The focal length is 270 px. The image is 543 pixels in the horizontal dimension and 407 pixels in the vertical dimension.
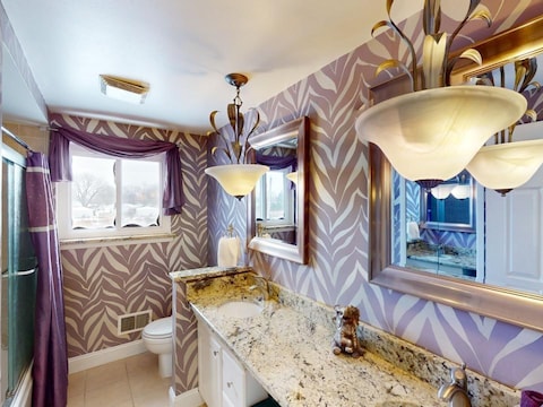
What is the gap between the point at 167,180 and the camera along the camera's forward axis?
2.99 meters

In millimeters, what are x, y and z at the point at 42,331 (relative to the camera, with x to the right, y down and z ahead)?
(-1630, 923, 2075)

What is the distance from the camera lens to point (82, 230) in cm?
273

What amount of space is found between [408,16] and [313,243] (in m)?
1.22

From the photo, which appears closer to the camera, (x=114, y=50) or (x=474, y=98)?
(x=474, y=98)

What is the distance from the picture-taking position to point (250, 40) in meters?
1.35

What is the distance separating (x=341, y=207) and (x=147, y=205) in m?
2.31

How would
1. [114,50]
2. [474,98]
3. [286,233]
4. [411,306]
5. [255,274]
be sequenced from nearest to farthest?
[474,98], [411,306], [114,50], [286,233], [255,274]

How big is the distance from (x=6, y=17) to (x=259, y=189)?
61.9 inches

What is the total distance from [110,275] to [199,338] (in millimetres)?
1292

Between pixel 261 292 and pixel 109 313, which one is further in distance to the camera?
pixel 109 313

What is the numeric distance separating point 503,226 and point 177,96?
211 cm

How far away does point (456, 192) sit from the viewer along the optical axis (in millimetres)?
994

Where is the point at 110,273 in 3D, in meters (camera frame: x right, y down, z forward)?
(-1.55, 0.68, 2.77)

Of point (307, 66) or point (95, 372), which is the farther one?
point (95, 372)

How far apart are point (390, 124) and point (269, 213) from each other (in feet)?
5.18

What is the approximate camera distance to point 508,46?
2.71 ft

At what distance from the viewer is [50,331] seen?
84.2 inches

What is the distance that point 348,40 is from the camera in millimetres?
1302

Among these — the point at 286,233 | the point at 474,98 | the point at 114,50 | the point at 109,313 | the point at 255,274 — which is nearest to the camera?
the point at 474,98

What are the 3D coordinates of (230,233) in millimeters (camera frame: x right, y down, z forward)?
(-360, 273, 2499)

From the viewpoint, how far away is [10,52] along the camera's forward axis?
1319mm

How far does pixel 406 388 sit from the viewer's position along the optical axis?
3.28 ft
